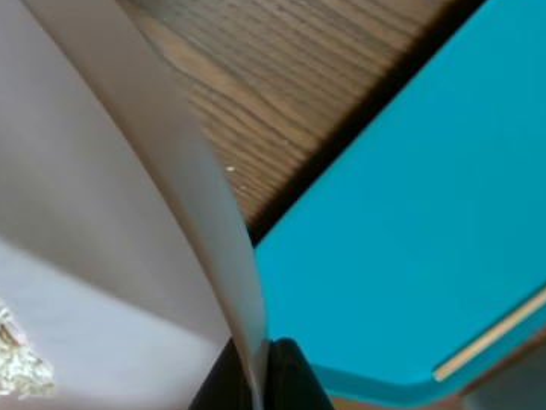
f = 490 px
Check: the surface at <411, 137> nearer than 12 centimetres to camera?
no
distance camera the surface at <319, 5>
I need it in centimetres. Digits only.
21.2
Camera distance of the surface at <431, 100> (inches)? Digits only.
10.2
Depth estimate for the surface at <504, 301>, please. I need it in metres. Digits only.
0.427
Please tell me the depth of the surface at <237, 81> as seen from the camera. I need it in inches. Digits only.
8.9
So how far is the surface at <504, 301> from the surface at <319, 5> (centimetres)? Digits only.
32.6
